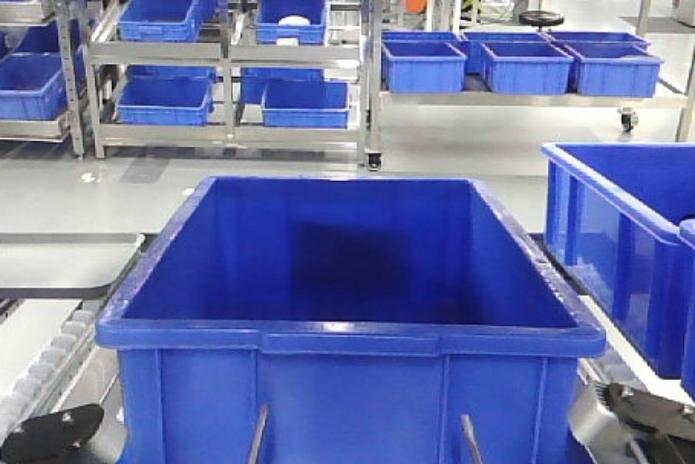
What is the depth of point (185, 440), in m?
0.554
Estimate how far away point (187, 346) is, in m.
0.517
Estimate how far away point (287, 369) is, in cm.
53.8
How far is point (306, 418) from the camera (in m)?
0.550
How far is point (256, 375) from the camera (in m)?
0.539
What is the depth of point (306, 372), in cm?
54.0
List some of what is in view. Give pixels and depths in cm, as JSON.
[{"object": "blue bin", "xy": [614, 225], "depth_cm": 92.8}]
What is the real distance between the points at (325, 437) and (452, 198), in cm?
47.0
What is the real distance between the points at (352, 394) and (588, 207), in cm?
59.7
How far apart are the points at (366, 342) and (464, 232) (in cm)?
47.6
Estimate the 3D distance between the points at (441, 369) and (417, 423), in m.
0.048
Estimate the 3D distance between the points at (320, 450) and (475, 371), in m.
0.128
